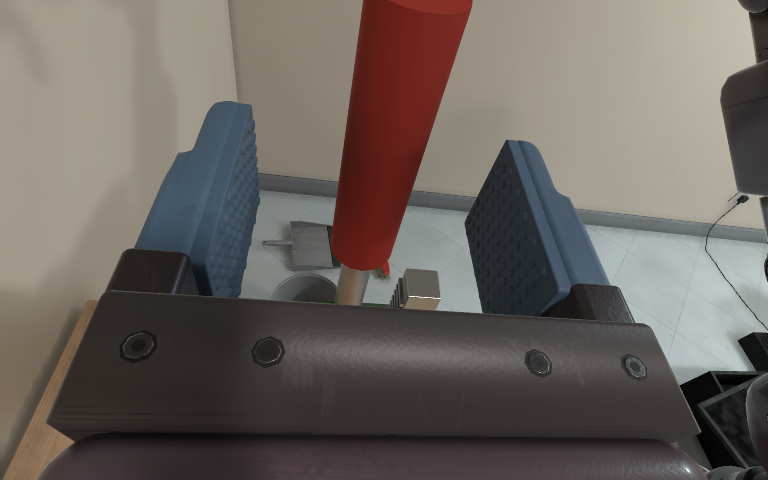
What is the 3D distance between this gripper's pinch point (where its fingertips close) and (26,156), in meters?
0.586

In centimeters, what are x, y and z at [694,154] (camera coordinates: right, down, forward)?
(146.8, -40.4, 196.6)

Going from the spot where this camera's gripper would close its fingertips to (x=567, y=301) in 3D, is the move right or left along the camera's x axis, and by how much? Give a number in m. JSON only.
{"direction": "right", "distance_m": 0.043}

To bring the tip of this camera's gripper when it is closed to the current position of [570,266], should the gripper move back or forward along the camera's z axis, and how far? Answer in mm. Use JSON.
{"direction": "back", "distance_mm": 37}

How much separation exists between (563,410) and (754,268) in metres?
3.087

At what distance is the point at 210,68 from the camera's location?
125.5 cm

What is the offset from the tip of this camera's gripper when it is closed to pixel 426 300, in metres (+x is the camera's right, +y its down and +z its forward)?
(0.032, 0.063, 0.158)

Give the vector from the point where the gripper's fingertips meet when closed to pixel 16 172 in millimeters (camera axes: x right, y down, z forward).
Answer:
(-436, -60, 367)

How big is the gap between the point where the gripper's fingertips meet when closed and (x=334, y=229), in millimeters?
39

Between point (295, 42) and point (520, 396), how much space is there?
1.644 m

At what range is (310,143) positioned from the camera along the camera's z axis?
184.7cm

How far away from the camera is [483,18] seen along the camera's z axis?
1.450 m

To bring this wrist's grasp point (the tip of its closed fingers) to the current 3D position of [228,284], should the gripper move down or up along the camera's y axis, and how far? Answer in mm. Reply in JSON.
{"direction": "down", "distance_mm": 31}

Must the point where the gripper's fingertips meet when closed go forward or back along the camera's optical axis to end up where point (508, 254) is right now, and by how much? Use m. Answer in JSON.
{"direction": "back", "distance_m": 0.018}

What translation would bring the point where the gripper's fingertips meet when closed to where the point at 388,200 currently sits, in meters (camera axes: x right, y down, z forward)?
(0.004, 0.008, 0.007)

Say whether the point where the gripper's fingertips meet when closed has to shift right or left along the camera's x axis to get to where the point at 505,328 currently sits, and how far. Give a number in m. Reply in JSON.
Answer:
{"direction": "right", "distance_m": 0.024}

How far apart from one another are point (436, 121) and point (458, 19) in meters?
1.755

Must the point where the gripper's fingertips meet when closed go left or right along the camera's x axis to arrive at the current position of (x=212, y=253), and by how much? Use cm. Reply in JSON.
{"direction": "left", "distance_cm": 3.0}

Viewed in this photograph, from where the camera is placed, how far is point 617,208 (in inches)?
88.52

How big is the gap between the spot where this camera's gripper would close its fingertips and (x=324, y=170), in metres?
1.889
